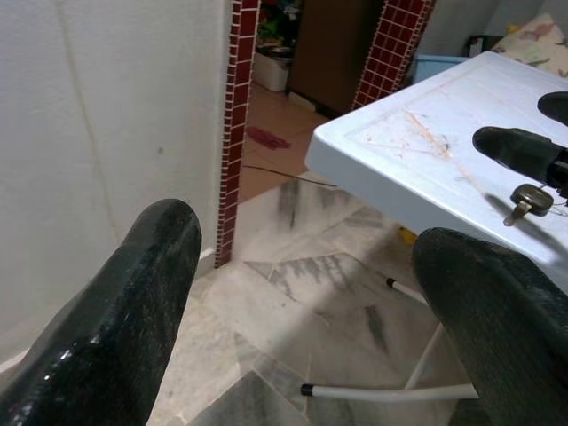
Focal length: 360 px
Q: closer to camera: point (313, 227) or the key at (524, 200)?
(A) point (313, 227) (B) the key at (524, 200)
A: (B)
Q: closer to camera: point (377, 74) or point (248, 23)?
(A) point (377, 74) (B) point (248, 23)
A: (B)
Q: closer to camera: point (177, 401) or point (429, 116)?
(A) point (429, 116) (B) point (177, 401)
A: (A)
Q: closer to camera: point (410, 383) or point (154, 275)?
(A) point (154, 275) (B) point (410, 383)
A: (A)
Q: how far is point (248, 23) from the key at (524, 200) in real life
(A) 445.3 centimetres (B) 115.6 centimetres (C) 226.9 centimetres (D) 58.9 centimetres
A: (D)
